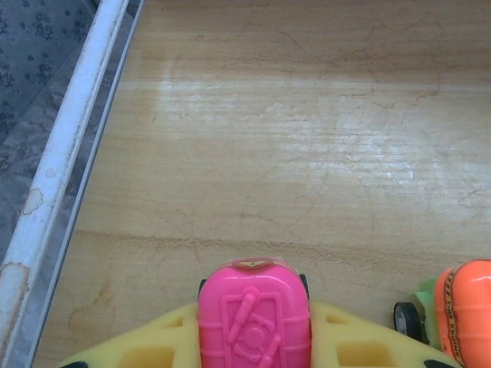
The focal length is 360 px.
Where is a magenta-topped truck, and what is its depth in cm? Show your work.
Location: (254, 329)
Endpoints: (200, 332), (309, 327)
Span in the image = sqrt((309 - 200)**2 + (332 - 327)**2) = 109 px
True span ~ 2.3 cm
Depth = focal length * true span / span in the image = 360 * 2.3 / 109 = 7.6 cm
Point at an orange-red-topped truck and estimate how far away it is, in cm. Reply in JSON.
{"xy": [490, 320], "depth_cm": 7.8}
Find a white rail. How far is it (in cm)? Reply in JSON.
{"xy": [61, 179], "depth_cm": 11.7}
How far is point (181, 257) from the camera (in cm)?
12.7
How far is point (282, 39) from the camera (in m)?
0.163
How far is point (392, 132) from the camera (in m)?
0.139
